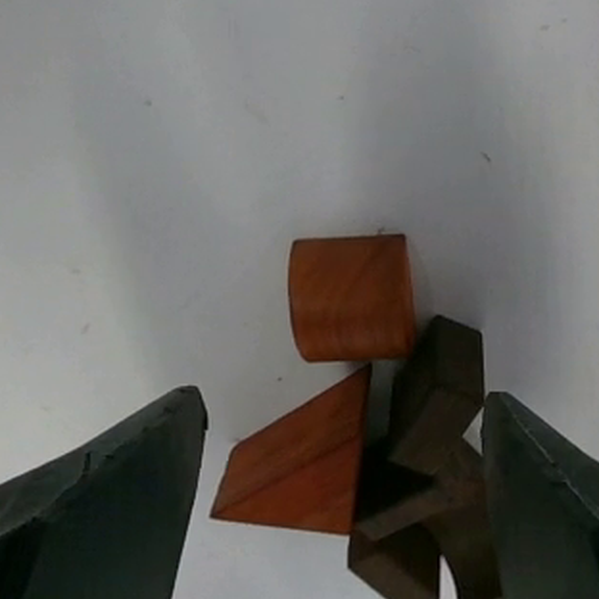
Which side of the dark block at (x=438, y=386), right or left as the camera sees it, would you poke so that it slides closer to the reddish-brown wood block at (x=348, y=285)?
right
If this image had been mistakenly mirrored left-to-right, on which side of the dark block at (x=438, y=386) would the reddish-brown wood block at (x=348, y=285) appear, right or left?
right
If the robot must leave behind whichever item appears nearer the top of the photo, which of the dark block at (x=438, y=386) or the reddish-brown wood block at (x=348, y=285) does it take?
the dark block
